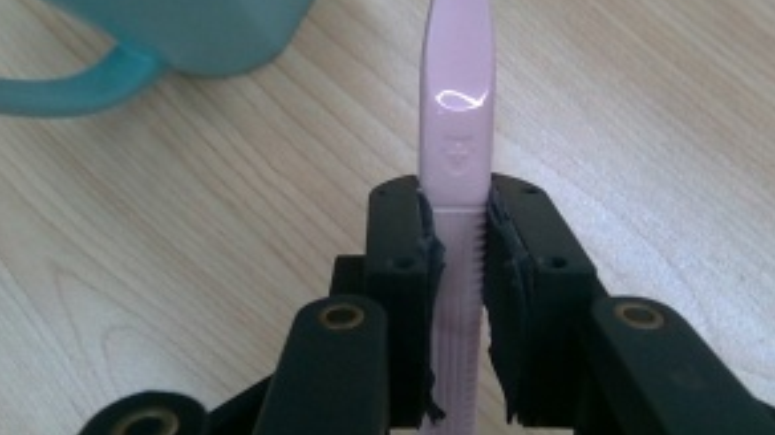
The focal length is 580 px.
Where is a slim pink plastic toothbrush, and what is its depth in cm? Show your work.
Position in the image: (455, 88)
Opposite edges: (422, 190), (485, 191)
Span in the image = sqrt((485 - 422)**2 + (191 - 190)**2) = 63 px
Physical span ~ 1.1 cm
Distance from the camera = focal length * physical span / span in the image = 580 * 1.1 / 63 = 10.1 cm
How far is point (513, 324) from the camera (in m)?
0.081
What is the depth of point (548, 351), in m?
0.077
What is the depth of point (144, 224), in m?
0.195
